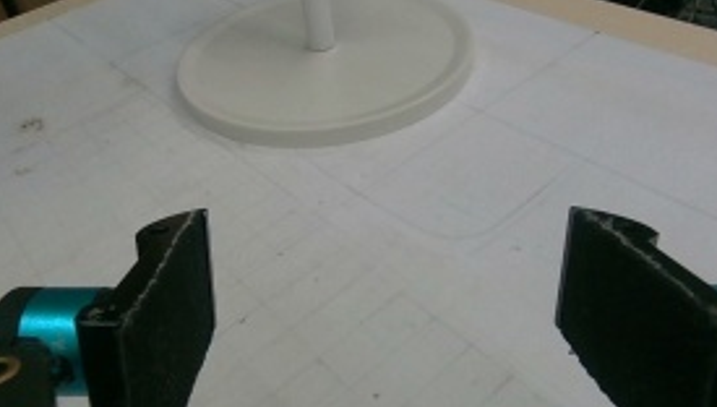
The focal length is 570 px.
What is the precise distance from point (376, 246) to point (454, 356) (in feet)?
0.225

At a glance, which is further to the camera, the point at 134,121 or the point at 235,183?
the point at 134,121

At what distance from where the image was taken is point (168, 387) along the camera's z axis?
7.9cm

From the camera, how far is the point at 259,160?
33.1 cm

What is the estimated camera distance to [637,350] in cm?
8.6

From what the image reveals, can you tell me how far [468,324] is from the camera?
235mm

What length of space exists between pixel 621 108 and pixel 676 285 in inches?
11.44

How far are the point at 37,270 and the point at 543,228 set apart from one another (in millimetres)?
251

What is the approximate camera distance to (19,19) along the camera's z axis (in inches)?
20.89

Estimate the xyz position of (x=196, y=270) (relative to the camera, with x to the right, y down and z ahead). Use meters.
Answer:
(-0.029, 0.012, 0.098)

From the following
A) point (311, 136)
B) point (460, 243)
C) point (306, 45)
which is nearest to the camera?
point (460, 243)

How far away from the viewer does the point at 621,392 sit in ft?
0.294

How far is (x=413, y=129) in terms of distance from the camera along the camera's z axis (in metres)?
0.340

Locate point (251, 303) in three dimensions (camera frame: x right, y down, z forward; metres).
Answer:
(-0.048, 0.045, 0.251)

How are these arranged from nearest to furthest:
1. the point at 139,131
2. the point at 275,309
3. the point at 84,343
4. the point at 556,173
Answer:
the point at 84,343
the point at 275,309
the point at 556,173
the point at 139,131

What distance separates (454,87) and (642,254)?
0.940ft

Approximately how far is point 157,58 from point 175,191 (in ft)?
0.562

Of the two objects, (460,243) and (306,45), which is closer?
(460,243)

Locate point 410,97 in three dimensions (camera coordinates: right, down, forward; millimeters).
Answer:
(31, -63, 347)

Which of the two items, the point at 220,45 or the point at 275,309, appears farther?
the point at 220,45

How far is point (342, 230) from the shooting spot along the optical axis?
0.281 meters

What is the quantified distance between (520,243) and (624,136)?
0.104 meters

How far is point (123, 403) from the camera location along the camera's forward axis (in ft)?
0.220
